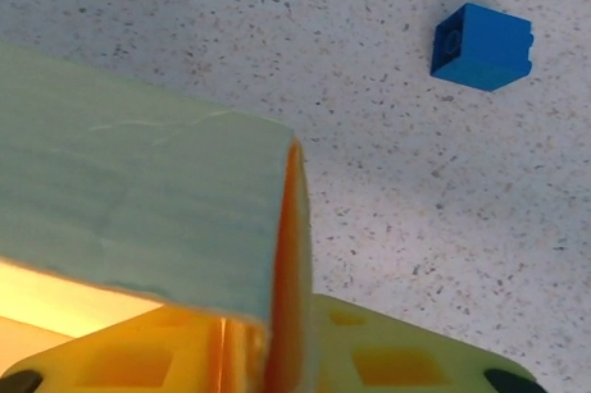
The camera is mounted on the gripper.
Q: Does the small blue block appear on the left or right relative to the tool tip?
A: Right.
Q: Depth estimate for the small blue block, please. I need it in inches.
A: Approximately 10.1 inches.
